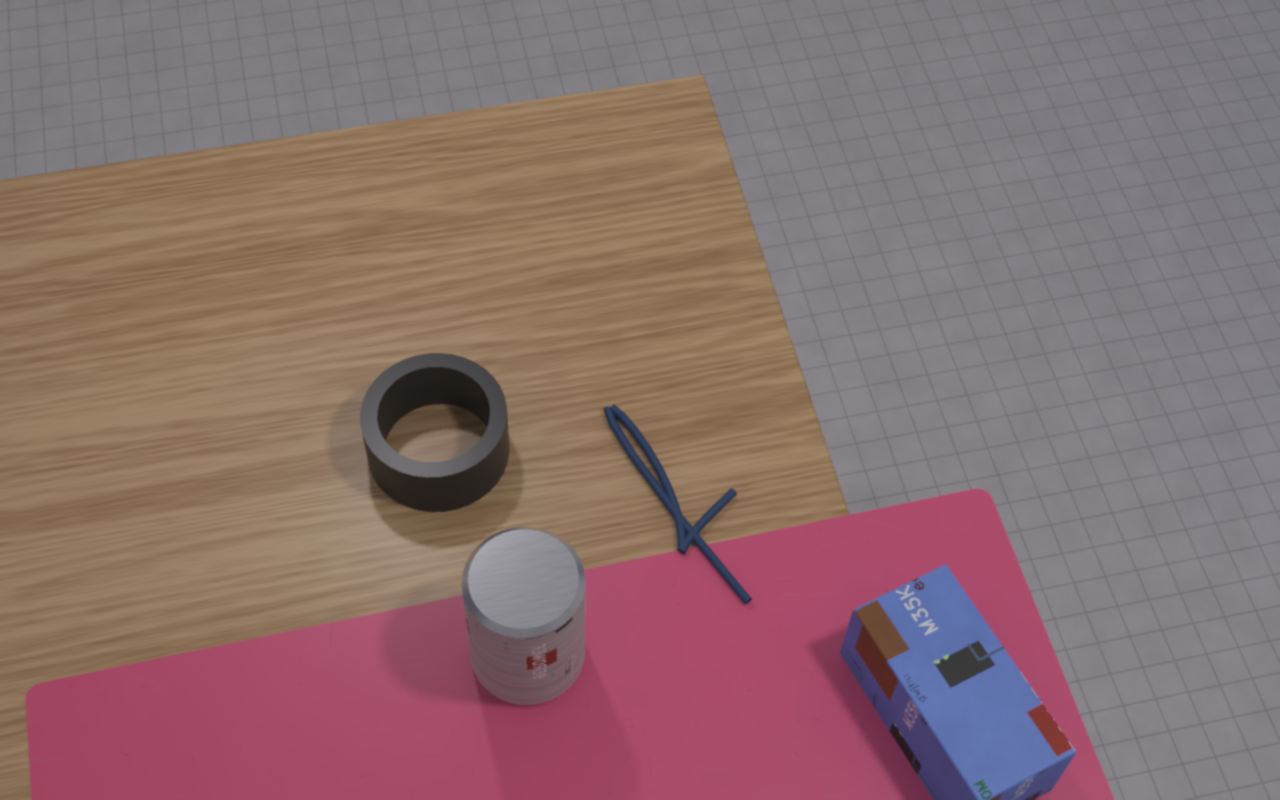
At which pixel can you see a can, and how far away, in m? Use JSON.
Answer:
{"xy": [525, 614], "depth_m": 1.020}

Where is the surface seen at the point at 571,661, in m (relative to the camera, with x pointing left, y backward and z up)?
(0.043, -1.079, -0.163)

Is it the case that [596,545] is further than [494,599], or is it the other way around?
[596,545]

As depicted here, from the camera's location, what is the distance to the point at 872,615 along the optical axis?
1.073 m

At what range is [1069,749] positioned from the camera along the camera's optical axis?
103.0cm

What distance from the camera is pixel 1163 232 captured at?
89.03 inches

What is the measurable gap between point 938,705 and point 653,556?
0.739ft

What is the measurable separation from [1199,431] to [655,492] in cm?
112.9

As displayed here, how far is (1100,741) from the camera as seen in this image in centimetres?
187.9

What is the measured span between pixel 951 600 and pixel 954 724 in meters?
0.082

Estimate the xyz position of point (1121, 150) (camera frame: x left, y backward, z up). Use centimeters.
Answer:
(-65.0, -233.5, 33.7)

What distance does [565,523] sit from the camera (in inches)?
46.40

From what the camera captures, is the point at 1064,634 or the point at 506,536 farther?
the point at 1064,634

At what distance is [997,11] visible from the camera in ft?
8.101

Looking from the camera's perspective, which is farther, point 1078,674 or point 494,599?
point 1078,674

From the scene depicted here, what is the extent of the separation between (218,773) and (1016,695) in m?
0.494

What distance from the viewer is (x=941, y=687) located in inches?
41.29

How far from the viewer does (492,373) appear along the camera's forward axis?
4.076 feet
